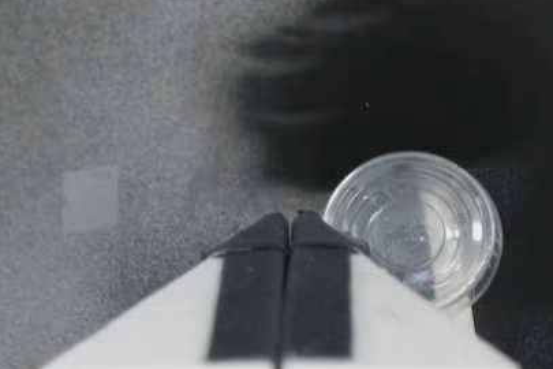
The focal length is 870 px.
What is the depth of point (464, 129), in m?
0.265
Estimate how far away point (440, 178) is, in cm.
25.1
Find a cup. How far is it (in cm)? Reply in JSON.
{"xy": [415, 230], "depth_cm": 24.9}
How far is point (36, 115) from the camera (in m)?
0.296
